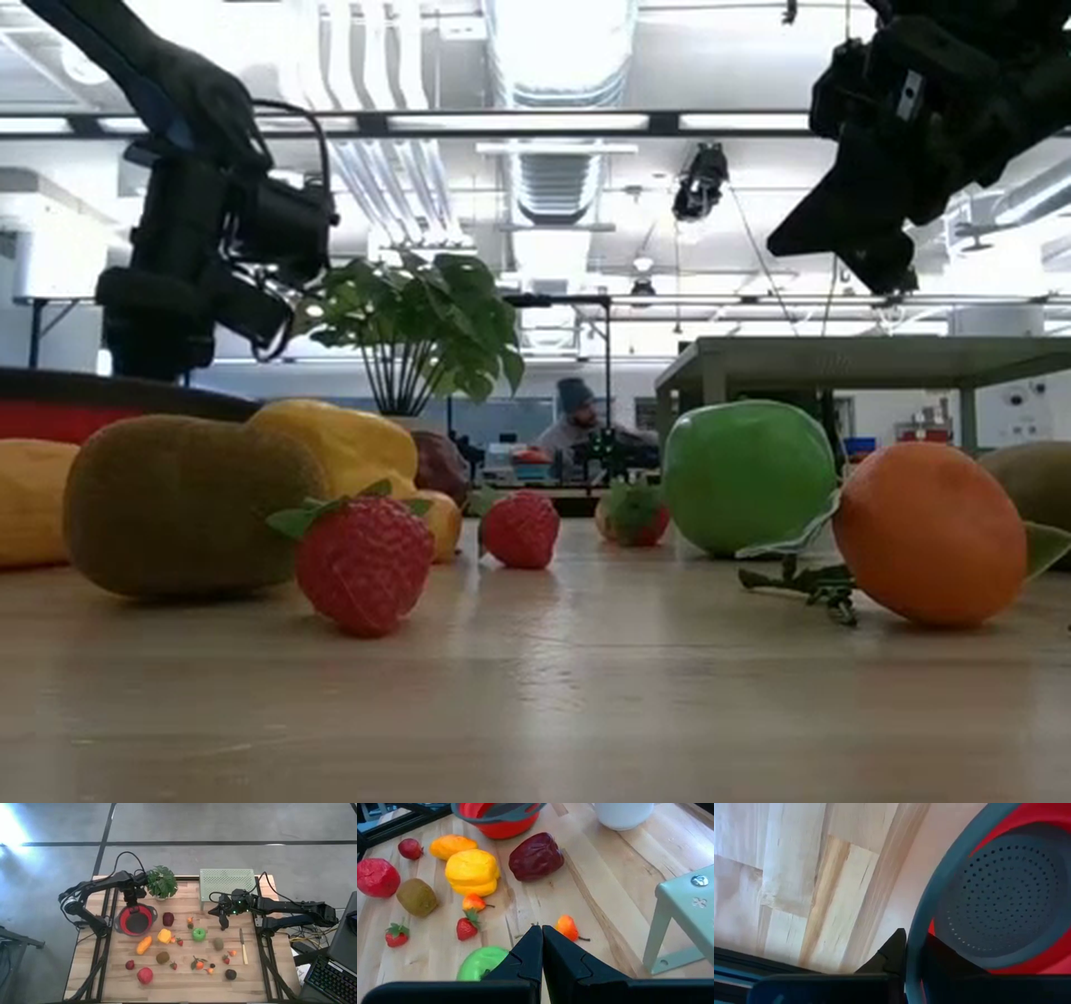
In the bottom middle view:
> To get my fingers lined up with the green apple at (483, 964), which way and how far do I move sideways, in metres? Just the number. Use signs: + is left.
+0.055
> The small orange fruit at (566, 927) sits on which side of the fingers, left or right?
right
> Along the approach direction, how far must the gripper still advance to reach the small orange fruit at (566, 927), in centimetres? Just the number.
14.7
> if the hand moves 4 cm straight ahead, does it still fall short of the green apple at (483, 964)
yes
